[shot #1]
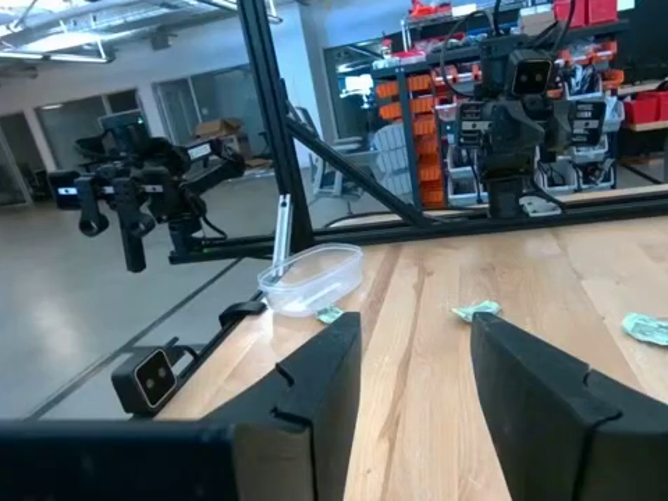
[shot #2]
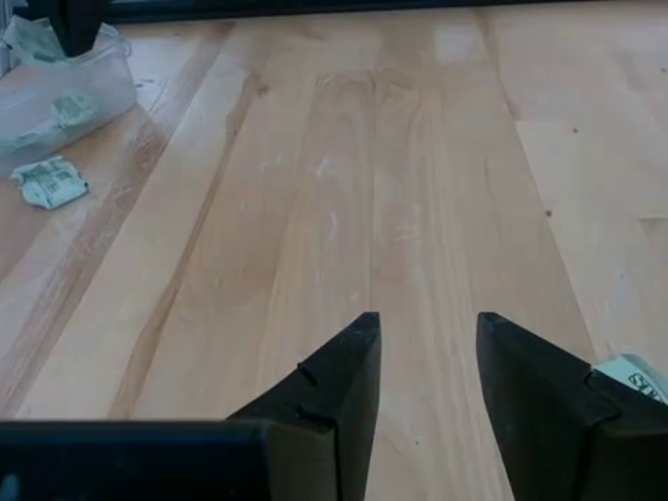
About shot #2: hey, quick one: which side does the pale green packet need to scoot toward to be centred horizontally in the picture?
Right.
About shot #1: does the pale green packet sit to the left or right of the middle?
Right.
